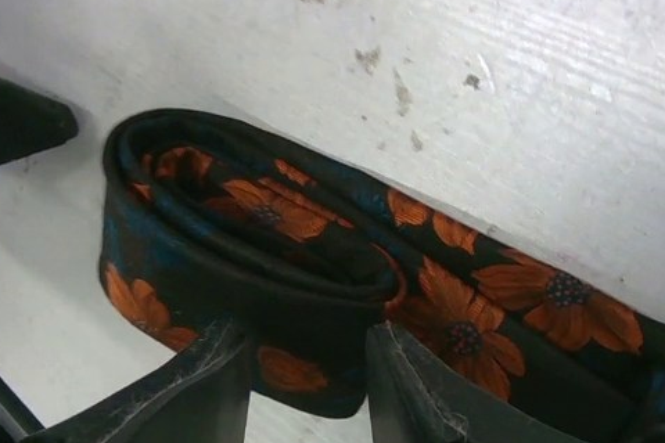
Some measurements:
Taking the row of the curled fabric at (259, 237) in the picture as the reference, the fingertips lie below it.
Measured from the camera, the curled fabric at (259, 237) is 18.2 centimeters away.
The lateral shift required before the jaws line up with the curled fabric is 1.5 centimeters left.
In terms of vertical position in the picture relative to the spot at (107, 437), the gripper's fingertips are further up.
